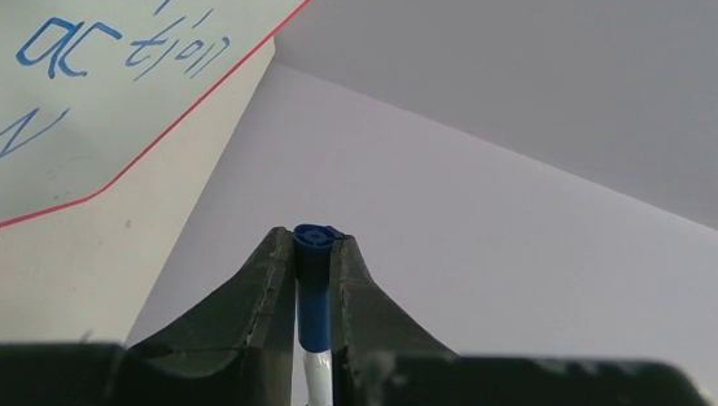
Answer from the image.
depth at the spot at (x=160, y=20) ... 11 inches
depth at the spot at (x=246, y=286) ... 4 inches
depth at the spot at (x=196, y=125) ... 28 inches
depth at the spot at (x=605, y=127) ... 31 inches
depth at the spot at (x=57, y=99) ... 11 inches
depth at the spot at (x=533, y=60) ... 28 inches
